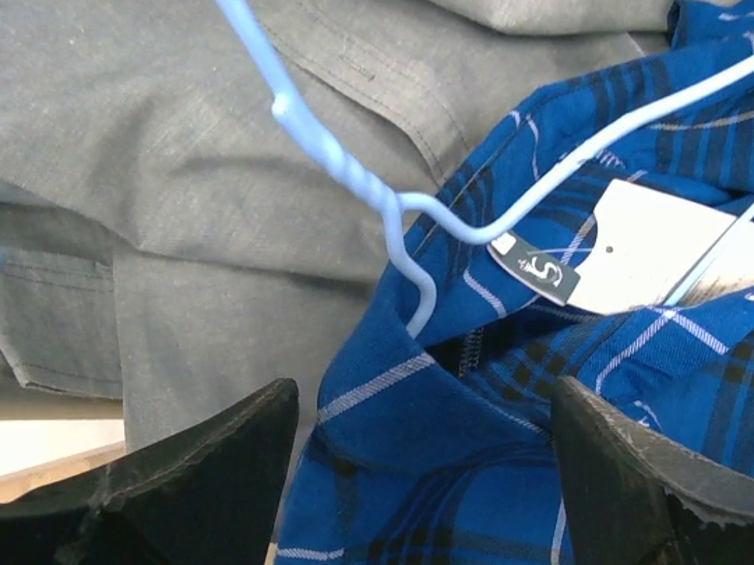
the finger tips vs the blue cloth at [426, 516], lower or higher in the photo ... higher
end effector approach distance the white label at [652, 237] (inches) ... 2.9
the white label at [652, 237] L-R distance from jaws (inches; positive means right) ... 3.3
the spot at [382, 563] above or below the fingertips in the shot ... below
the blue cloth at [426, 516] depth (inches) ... 7.0
